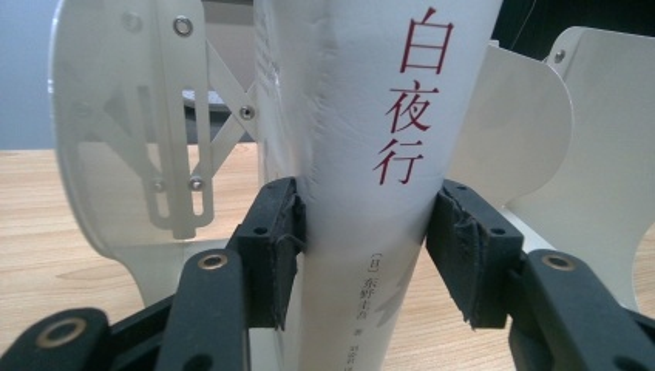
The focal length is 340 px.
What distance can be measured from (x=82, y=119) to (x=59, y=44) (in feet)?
0.06

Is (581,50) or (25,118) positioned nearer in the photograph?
(581,50)

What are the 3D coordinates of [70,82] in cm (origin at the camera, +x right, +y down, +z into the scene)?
(-5.9, -2.4, 7.6)

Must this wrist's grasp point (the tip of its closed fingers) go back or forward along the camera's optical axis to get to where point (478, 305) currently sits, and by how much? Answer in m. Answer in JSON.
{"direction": "back", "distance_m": 0.037}

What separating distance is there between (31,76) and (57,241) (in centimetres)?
121.6

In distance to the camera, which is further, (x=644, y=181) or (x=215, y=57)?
(x=644, y=181)

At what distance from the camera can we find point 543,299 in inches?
2.33

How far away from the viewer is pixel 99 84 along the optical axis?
9.7 centimetres

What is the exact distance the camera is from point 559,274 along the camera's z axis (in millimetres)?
63

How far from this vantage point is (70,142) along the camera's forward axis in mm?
74

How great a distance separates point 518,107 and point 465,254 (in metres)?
0.18

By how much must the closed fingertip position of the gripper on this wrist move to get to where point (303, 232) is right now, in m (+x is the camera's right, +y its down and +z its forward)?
(-0.016, 0.005, -0.022)

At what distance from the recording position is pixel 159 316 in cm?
6.5

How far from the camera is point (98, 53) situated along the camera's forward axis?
0.10m

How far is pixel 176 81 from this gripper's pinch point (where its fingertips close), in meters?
0.14

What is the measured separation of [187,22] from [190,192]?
4.13 inches

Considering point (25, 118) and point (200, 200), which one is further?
point (25, 118)

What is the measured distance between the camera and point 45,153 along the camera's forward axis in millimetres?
325

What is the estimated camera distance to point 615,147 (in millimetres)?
242

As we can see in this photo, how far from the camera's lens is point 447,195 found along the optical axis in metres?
0.09

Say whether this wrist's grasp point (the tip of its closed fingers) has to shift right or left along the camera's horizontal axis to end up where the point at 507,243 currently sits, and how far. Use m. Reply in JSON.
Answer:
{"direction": "right", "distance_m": 0.029}

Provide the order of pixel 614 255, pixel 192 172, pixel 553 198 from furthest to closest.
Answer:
pixel 553 198 → pixel 614 255 → pixel 192 172

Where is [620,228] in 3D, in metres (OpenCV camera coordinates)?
(0.213, 0.031, 0.242)

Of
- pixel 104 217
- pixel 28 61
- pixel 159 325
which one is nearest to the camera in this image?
pixel 159 325

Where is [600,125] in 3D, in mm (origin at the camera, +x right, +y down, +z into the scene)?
(206, -45, 251)

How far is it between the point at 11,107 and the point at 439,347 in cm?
148.0

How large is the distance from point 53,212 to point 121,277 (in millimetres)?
98
